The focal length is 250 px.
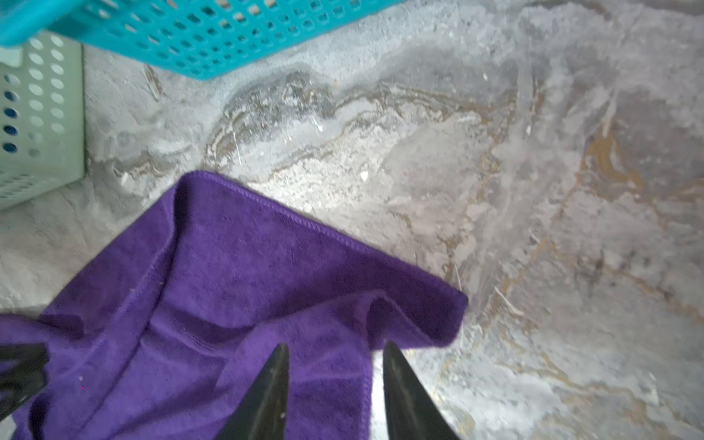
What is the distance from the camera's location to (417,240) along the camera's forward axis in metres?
0.148

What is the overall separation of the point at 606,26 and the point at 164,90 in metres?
0.315

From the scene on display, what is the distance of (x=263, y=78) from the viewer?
193 mm

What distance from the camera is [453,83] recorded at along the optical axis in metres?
0.147

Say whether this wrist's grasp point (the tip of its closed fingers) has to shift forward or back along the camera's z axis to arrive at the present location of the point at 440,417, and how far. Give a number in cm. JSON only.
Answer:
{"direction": "back", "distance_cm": 3.2}

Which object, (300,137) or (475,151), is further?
(300,137)

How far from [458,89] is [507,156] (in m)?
0.046

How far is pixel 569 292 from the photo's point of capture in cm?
12.3

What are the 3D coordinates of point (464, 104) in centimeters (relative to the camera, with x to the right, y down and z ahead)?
(7.5, -6.1, 14.4)

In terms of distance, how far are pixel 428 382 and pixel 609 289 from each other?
0.100 metres

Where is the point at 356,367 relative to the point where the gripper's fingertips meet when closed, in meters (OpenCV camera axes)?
(0.013, 0.035, 0.053)

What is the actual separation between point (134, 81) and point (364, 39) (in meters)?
0.233

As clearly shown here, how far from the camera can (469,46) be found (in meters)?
0.145

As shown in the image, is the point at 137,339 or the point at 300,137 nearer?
the point at 300,137

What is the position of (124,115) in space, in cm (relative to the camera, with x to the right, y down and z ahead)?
(-21.2, -9.5, 24.6)

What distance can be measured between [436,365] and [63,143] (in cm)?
37.4

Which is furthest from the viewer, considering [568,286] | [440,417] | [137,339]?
[137,339]

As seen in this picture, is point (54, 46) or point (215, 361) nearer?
point (215, 361)

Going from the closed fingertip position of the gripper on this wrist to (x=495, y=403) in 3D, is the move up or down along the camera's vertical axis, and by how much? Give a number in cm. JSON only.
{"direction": "down", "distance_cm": 4.3}

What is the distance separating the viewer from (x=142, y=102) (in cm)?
23.8

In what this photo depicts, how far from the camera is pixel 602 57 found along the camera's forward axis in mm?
124

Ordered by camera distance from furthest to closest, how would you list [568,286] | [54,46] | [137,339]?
[54,46]
[137,339]
[568,286]

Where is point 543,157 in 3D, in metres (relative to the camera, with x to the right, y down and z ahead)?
(0.110, -0.029, 0.130)

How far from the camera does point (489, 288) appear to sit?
13.4 cm

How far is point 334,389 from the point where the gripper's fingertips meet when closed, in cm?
7.9

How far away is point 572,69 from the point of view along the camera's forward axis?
12.8 cm

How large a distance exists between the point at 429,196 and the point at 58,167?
1.114 ft
